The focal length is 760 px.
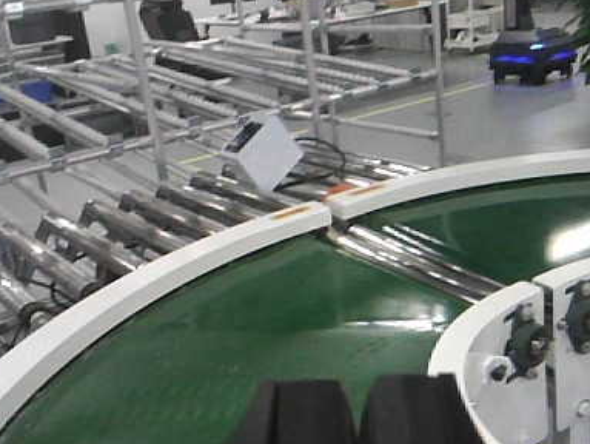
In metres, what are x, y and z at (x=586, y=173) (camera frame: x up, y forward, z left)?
(0.095, 1.461, -0.570)

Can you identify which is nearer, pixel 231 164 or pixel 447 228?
pixel 447 228

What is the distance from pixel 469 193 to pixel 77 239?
0.77m

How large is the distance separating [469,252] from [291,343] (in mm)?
361

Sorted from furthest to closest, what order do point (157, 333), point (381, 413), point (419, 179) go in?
point (419, 179) → point (157, 333) → point (381, 413)

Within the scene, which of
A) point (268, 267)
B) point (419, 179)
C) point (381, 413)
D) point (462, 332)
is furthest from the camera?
point (419, 179)

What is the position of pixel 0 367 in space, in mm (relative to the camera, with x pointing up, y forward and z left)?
(-177, 952, 354)

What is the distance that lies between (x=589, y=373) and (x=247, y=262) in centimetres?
55.6

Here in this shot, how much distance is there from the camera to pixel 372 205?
139.8cm

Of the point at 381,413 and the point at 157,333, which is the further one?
the point at 157,333

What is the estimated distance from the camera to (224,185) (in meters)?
1.77

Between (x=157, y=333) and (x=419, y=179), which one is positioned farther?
(x=419, y=179)

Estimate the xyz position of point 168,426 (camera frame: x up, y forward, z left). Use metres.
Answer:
(-0.225, 0.847, 0.138)

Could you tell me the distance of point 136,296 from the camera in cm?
112.5

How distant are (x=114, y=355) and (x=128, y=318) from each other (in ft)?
0.33

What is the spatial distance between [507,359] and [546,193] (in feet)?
1.88

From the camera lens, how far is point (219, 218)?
5.219ft

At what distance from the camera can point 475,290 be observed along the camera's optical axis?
105.4 cm

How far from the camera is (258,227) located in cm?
130.7

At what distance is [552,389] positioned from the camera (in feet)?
3.28

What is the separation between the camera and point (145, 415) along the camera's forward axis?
87.4 cm

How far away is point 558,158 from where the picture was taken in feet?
4.91

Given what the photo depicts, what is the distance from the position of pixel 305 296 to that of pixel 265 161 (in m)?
0.67
